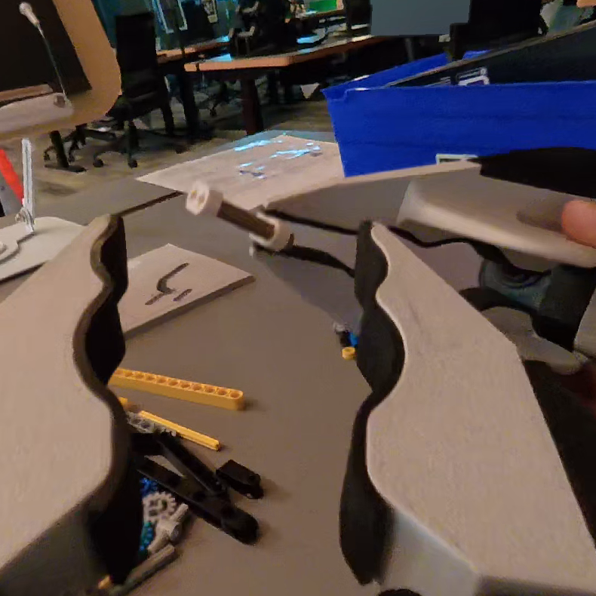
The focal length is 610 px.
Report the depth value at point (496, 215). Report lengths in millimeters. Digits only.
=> 181
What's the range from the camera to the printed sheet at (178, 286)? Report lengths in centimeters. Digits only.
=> 46.0
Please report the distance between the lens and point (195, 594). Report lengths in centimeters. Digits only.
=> 21.9
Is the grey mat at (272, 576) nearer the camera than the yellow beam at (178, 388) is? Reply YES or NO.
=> YES
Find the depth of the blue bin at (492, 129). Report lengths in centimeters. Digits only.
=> 49.3
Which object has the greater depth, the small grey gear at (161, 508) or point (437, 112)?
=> point (437, 112)
